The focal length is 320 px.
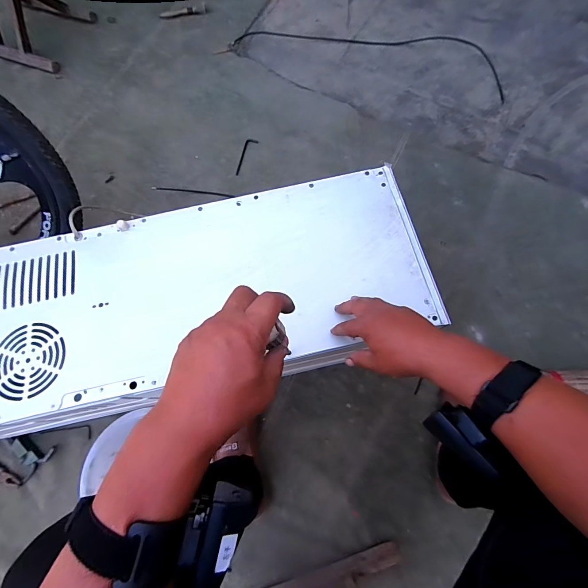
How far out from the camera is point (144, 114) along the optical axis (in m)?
0.94

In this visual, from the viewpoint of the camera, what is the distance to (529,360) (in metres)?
0.71

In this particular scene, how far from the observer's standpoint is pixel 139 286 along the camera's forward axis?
1.721ft

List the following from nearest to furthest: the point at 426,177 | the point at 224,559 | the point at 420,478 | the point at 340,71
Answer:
the point at 224,559, the point at 420,478, the point at 426,177, the point at 340,71

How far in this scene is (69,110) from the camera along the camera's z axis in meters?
0.93

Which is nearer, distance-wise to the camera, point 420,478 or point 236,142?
point 420,478

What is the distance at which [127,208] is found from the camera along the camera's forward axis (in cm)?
84.6

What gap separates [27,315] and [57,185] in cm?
31.1

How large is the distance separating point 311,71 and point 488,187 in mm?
634

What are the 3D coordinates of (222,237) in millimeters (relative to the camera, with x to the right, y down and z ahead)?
(-124, -96, 541)

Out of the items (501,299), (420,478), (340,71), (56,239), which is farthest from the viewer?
(340,71)

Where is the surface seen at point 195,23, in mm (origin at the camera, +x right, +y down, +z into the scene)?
(-317, -876, 1020)

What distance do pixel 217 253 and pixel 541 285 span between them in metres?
0.79

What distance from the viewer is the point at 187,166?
899mm

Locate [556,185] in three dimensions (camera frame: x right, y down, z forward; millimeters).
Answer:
(713, -294, 855)

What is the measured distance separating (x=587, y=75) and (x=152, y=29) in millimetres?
1384

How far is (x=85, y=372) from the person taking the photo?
1.605 ft

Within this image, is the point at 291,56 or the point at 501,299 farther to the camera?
the point at 291,56

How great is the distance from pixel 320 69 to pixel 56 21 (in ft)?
2.88

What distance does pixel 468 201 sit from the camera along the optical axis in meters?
0.86

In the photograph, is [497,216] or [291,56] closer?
[497,216]

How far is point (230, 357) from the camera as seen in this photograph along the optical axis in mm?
246

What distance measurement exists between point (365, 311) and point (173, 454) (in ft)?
0.90
